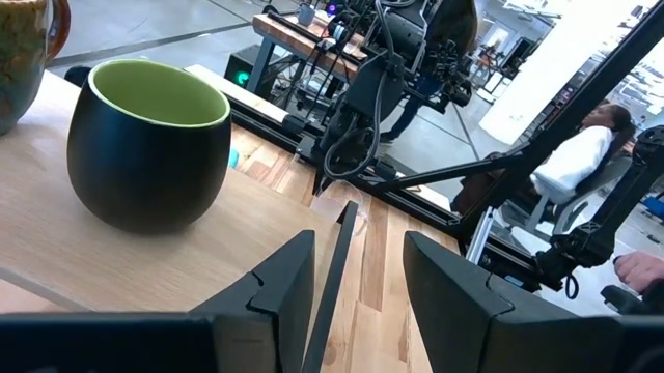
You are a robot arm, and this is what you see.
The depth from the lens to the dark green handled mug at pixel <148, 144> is 19.9 centimeters.
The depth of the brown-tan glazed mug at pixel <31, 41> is 22.9 centimeters.
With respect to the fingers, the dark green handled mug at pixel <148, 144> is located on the left.
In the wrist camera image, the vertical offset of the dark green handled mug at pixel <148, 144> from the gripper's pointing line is 1.3 centimeters up.
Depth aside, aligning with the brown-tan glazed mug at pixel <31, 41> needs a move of 21.9 centimeters to the left and 7.3 centimeters up.
